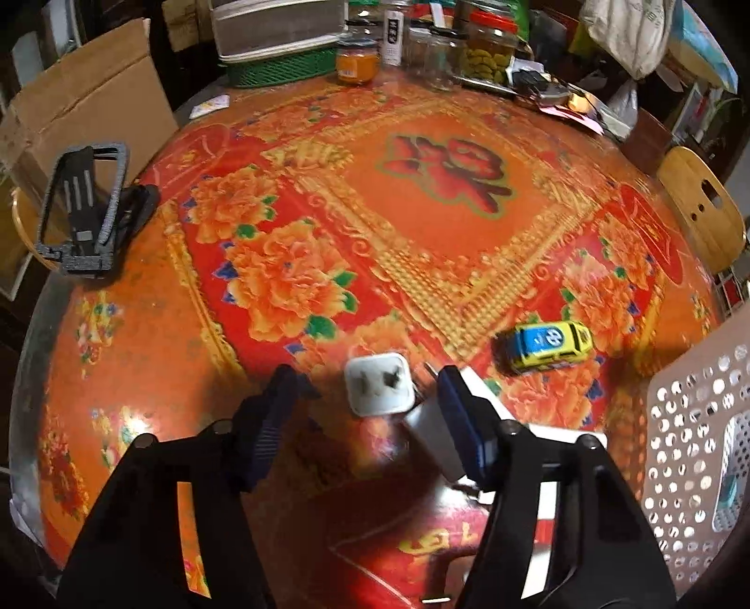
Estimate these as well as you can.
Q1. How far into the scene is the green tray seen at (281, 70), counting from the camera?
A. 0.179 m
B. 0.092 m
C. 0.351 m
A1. C. 0.351 m

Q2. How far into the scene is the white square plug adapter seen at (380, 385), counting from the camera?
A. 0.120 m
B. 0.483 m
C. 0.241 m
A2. A. 0.120 m

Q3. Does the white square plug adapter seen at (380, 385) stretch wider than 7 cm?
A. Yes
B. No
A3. B. No

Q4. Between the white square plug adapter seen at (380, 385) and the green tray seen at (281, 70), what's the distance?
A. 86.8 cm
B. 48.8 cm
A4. B. 48.8 cm

